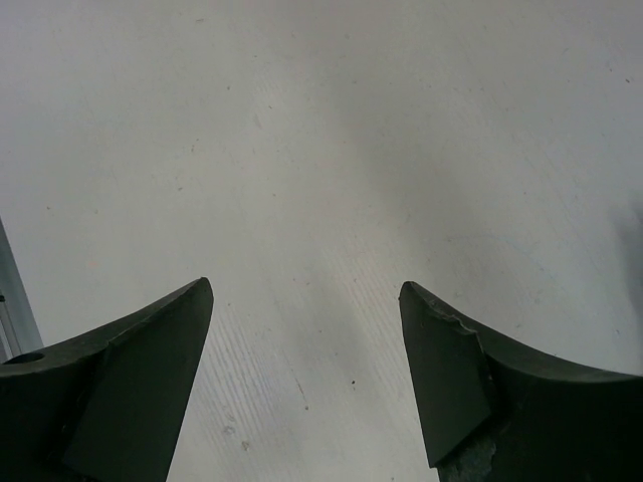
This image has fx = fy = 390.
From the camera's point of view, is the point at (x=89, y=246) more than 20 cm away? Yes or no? yes
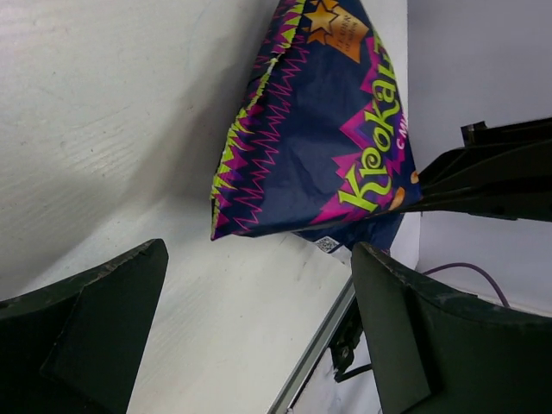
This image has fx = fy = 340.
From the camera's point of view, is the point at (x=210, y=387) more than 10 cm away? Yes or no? yes
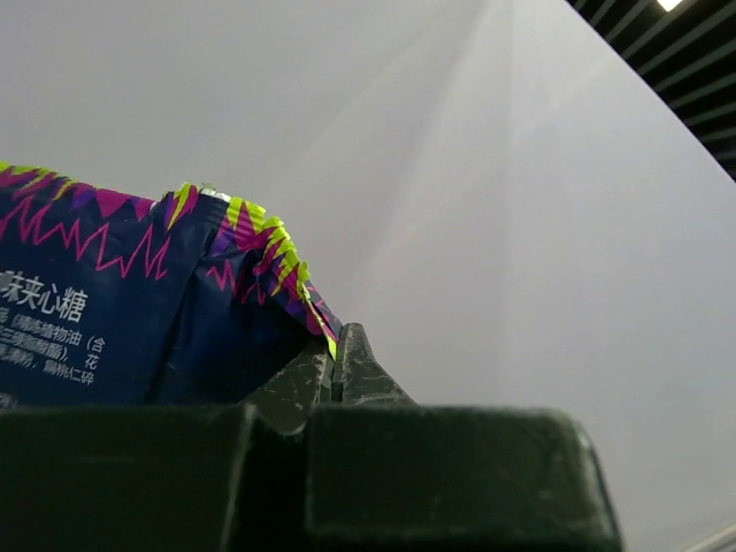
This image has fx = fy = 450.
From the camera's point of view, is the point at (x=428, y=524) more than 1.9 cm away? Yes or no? yes
